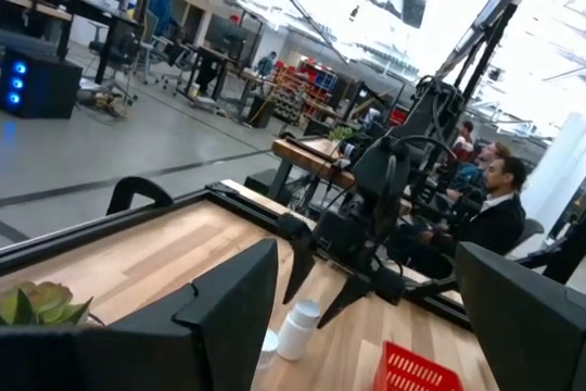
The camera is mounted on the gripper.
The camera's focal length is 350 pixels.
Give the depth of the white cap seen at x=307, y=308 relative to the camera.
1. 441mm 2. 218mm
1. 441mm
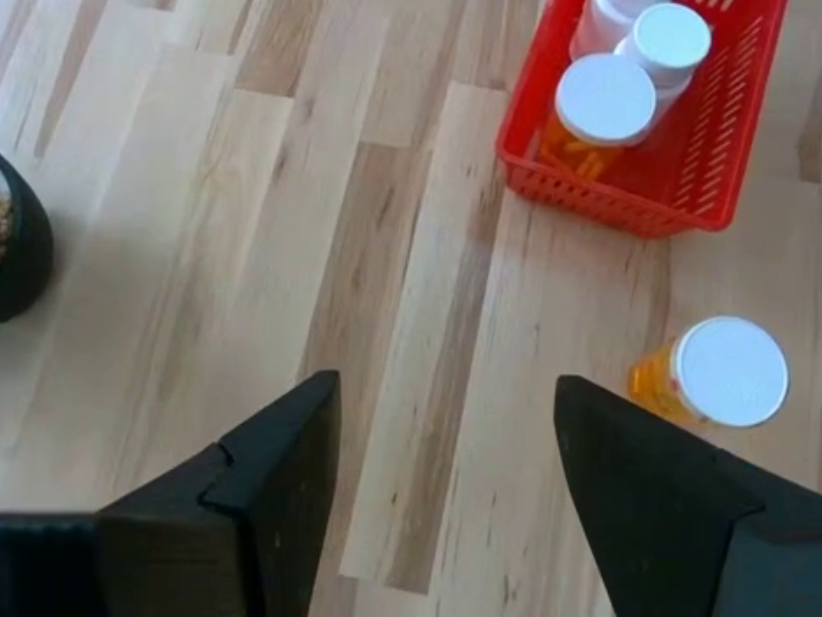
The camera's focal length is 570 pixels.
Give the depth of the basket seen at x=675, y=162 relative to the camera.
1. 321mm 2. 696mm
1. 321mm
